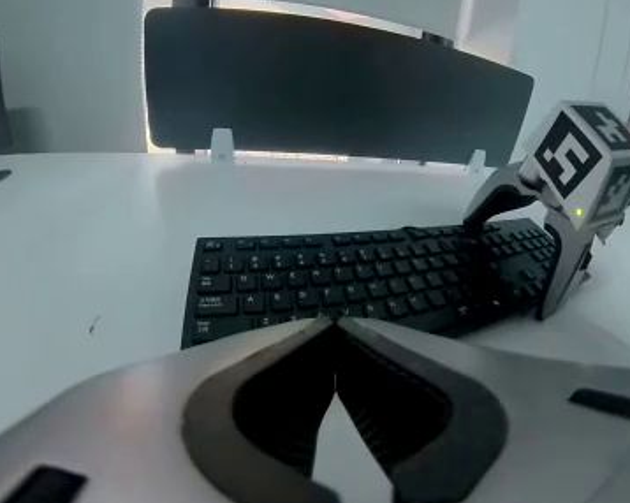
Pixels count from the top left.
pixel column 544, row 324 observed depth: 21 centimeters.
pixel column 252, row 248 distance to camera: 23 centimeters.
pixel column 85, row 159 camera distance: 38 centimeters.
pixel column 338, row 131 distance from pixel column 349, row 271: 31 centimeters.
pixel column 338, row 131 camera range: 43 centimeters.
range to pixel column 535, row 343: 19 centimeters.
depth separation pixel column 349, row 271 to pixel column 273, row 115: 17 centimeters.
est. distance pixel column 273, row 115 to pixel column 252, row 248: 28 centimeters.
